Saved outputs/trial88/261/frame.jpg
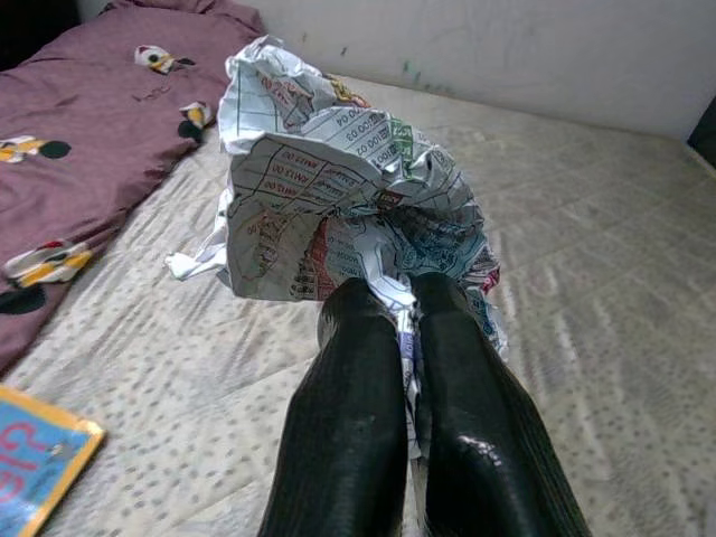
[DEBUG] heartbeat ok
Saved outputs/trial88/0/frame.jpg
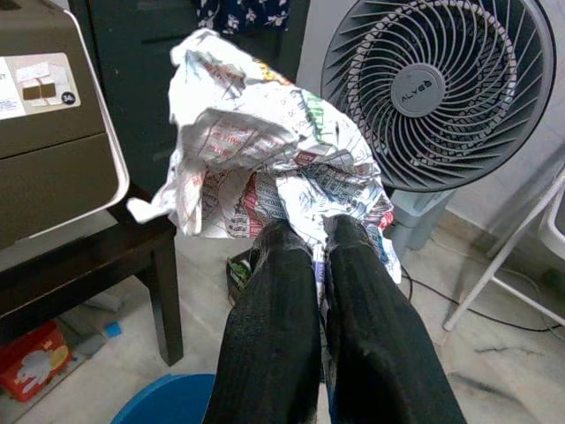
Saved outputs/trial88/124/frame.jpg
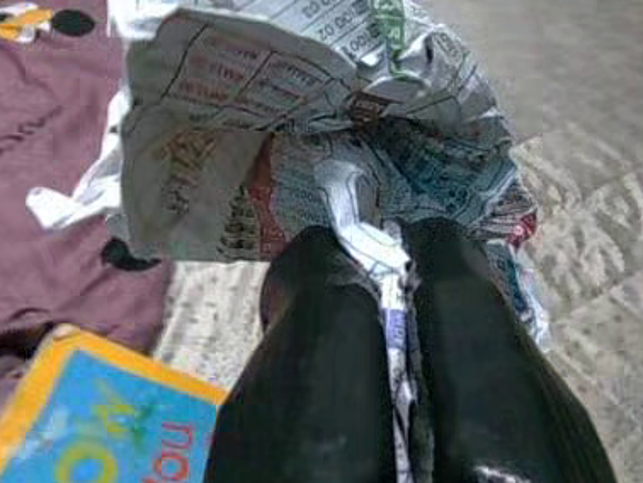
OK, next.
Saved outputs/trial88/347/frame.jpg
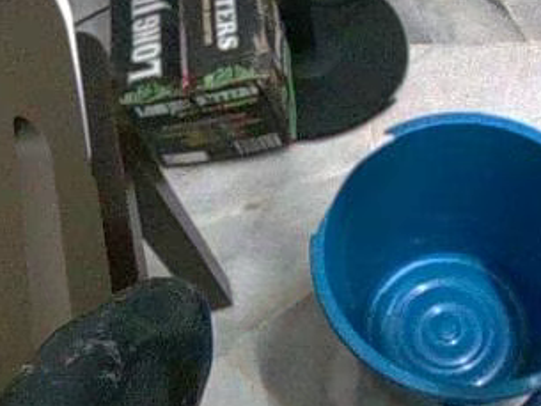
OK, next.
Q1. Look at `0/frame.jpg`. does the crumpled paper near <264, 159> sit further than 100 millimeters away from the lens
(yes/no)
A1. no

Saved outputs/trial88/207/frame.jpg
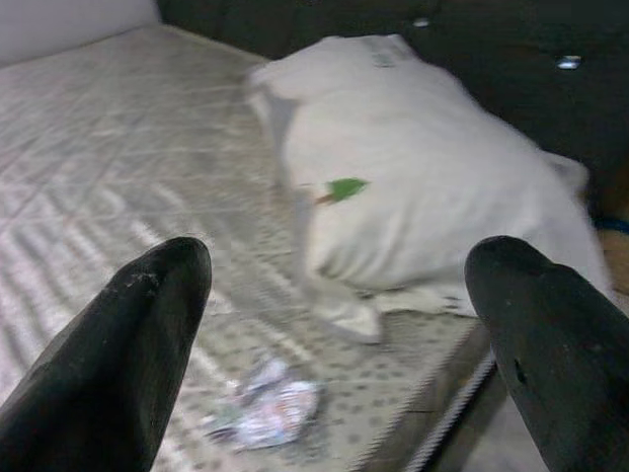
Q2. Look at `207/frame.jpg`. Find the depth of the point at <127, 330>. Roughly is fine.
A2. It's roughly 62 millimeters from the lens.

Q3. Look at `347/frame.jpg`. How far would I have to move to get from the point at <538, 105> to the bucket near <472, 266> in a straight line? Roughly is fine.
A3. Around 256 millimeters, point to point.

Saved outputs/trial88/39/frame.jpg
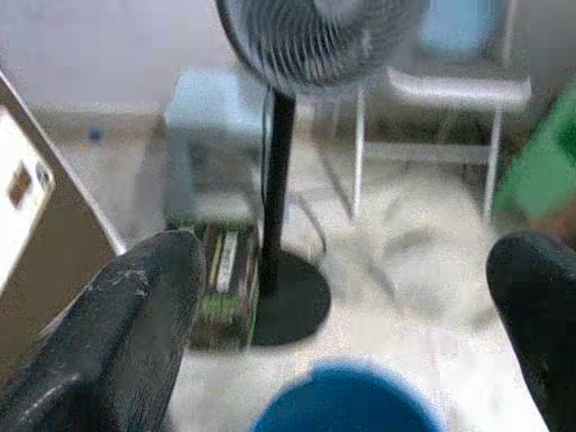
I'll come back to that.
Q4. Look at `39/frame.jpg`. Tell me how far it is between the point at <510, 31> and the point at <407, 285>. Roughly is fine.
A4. I get 746 millimeters.

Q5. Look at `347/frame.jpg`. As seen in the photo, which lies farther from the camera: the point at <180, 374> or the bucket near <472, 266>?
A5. The bucket near <472, 266> is deeper.

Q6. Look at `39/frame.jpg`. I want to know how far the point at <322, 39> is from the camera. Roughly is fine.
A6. Estimated at 539 millimeters.

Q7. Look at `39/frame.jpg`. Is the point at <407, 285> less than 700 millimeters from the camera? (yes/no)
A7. no

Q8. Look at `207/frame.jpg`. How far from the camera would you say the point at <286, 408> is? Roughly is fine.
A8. Roughly 374 millimeters.

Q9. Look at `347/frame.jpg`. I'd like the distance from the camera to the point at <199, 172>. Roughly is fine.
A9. It's 936 millimeters away.

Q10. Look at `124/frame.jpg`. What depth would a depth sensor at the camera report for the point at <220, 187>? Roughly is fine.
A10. Roughly 112 millimeters.

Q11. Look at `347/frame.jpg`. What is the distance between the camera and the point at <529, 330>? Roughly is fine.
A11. The depth is 744 millimeters.

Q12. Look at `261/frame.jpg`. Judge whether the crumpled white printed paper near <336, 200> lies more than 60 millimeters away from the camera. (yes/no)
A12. yes

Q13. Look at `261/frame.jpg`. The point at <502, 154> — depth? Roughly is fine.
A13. Close to 1034 millimeters.

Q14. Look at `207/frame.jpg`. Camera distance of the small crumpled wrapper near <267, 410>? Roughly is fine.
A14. The depth is 374 millimeters.

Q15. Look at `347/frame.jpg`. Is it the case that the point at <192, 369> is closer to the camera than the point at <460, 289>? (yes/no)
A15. yes

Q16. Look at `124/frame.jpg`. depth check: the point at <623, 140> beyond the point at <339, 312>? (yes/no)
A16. yes

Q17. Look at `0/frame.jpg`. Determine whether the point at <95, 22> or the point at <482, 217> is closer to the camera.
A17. The point at <95, 22>, by the look of it.

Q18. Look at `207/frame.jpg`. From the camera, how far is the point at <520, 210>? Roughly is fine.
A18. It's roughly 444 millimeters from the lens.

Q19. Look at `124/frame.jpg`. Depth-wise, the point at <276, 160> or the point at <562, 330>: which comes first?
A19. That would be the point at <276, 160>.

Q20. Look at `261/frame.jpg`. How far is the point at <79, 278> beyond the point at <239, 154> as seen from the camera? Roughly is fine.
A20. It's 492 millimeters farther away.

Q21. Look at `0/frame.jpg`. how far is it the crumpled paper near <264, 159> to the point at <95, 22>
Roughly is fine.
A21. My estimate is 908 millimeters.

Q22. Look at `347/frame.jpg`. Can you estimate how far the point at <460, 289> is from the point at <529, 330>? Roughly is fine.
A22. 96 millimeters

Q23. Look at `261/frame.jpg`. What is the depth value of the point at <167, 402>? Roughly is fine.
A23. 457 millimeters.

